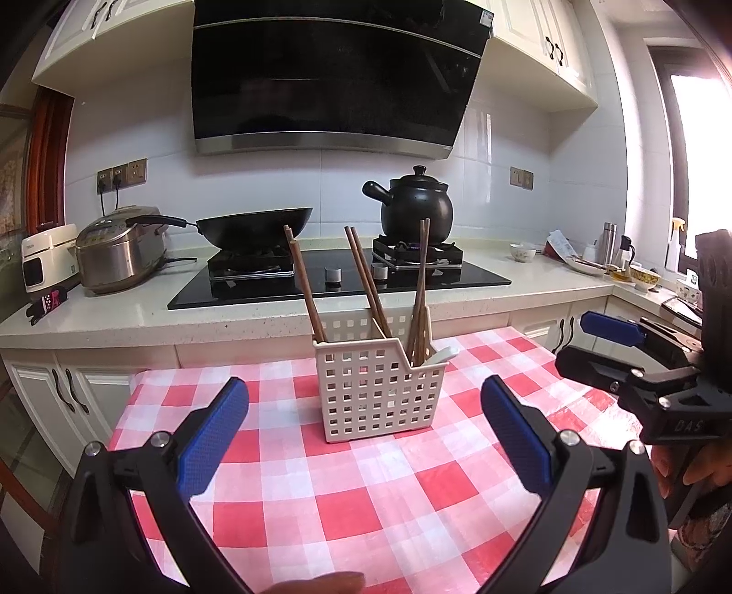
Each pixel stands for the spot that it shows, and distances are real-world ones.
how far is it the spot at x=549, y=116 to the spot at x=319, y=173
About 132.0 cm.

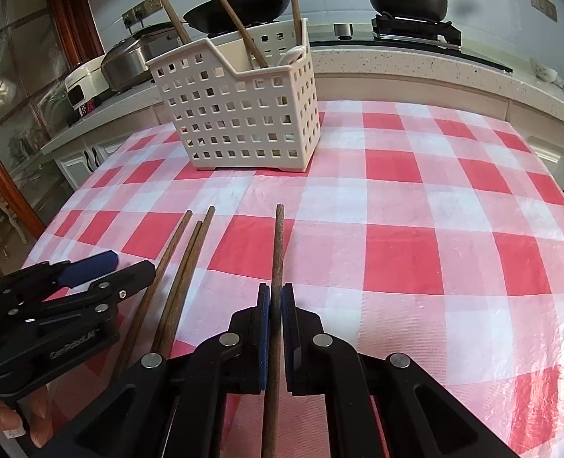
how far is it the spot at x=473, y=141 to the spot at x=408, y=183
About 16.2 cm.

